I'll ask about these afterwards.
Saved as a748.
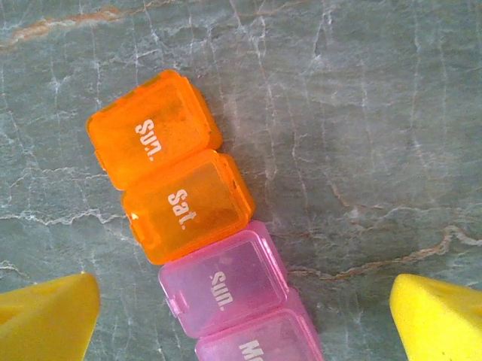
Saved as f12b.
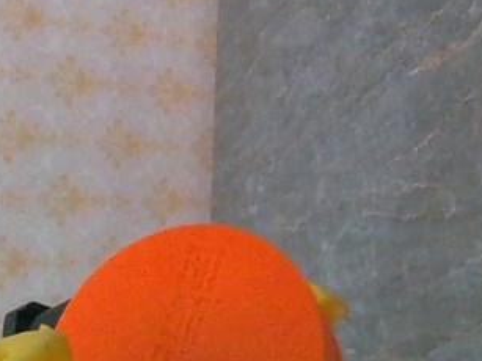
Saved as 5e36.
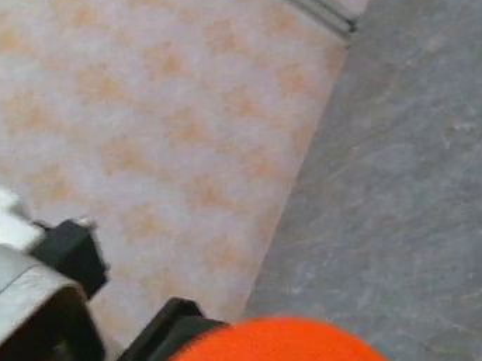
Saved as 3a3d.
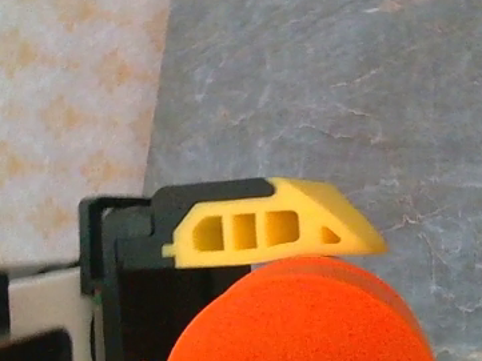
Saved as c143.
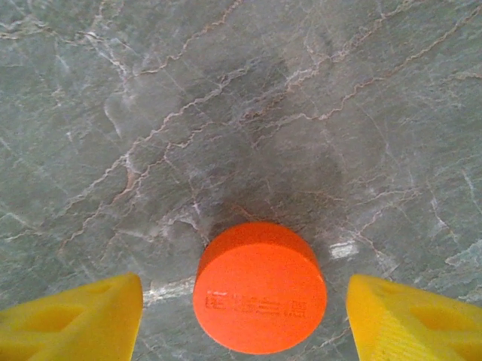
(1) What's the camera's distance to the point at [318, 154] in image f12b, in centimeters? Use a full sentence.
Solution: The point at [318, 154] in image f12b sits 53.1 cm from the camera.
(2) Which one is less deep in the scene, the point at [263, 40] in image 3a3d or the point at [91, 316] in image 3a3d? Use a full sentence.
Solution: From the camera's viewpoint, the closer of the point at [263, 40] in image 3a3d and the point at [91, 316] in image 3a3d is the point at [91, 316] in image 3a3d.
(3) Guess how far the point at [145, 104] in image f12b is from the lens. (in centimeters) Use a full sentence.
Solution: From the lens, the point at [145, 104] in image f12b is about 79.4 cm away.
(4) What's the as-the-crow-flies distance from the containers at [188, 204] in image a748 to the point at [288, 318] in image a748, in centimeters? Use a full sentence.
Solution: From the containers at [188, 204] in image a748 to the point at [288, 318] in image a748 it is 5.1 cm.
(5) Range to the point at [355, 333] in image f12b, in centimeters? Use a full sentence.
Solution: The point at [355, 333] in image f12b lies at roughly 47.5 cm from the camera.
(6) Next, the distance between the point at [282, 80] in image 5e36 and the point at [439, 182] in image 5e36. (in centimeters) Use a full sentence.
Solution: The straight-line distance between the point at [282, 80] in image 5e36 and the point at [439, 182] in image 5e36 is 39.5 cm.
